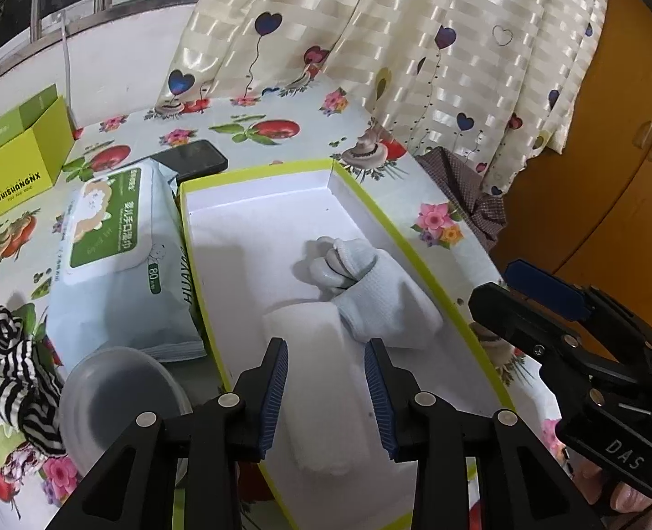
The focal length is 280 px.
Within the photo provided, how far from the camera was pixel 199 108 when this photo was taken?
390 mm

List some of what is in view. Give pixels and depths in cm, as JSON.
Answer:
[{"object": "white tray", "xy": [253, 198], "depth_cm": 25.4}]

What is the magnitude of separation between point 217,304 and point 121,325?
0.246 feet

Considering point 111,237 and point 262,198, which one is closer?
point 111,237

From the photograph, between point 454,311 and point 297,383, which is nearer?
point 297,383

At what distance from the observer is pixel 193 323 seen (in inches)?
5.42

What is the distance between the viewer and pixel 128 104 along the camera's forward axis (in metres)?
0.34

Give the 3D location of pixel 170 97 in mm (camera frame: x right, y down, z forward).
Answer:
(-262, -287, 358)

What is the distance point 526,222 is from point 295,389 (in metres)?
0.91

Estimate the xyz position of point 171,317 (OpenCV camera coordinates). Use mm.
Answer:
(-80, 27, 127)

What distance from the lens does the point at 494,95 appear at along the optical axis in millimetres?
490

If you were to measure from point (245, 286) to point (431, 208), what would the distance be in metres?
0.20

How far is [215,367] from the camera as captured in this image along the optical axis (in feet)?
0.51

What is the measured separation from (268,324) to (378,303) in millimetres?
68

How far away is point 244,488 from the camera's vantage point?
116mm

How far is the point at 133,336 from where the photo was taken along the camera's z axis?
11.7cm

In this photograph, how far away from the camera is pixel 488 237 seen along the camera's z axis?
57.1 cm

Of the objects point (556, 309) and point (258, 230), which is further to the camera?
point (258, 230)
